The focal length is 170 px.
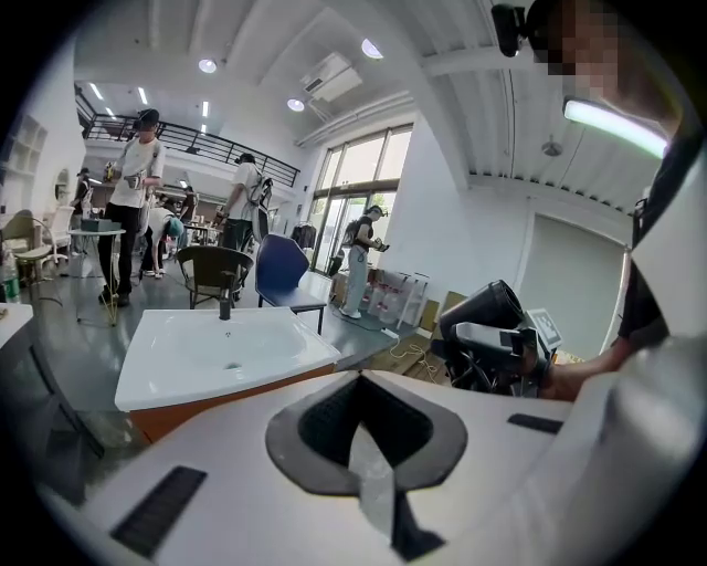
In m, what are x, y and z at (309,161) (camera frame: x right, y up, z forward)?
(-1.614, 4.315, 5.007)

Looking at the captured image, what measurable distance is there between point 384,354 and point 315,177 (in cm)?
562.8

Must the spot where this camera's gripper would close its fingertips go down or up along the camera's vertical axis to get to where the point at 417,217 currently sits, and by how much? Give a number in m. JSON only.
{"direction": "up", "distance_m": 1.231}

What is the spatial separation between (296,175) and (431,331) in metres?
6.533

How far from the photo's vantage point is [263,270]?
1.071m

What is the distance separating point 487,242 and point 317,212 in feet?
15.306

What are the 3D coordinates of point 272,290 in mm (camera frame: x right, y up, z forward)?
(-599, -44, 1127)

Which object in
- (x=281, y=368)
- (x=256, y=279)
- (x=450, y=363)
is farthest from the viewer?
(x=256, y=279)

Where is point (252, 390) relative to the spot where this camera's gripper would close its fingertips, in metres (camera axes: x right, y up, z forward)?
(-0.258, -0.205, 0.215)

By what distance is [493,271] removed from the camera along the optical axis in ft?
6.453

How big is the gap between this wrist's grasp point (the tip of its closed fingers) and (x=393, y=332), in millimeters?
2123

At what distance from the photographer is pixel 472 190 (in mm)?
2111

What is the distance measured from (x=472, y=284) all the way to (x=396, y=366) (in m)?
1.669

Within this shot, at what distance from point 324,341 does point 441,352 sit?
18.96 inches

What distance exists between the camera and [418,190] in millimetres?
2703

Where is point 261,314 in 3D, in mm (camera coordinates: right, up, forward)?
(-401, -130, 649)

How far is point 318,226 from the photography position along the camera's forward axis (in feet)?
16.273

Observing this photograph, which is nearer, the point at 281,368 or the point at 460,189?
the point at 281,368

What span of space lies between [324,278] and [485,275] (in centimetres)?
369.8

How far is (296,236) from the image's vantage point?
15.175 ft

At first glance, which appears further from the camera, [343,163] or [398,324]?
[343,163]

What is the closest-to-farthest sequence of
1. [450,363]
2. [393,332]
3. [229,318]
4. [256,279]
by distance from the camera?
[450,363]
[229,318]
[256,279]
[393,332]

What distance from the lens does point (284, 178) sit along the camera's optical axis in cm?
511.8

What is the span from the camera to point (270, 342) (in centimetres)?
51.5

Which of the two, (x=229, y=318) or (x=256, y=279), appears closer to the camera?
(x=229, y=318)

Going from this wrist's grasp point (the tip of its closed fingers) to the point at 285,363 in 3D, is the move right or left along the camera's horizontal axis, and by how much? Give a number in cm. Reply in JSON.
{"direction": "left", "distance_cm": 20.8}

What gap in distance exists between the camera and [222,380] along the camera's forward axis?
0.937 ft
